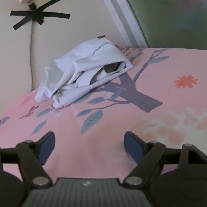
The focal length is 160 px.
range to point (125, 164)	14.6 cm
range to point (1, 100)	50.5 cm
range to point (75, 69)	34.5 cm
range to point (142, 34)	52.3 cm
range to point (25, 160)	6.9 cm
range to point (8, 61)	47.6 cm
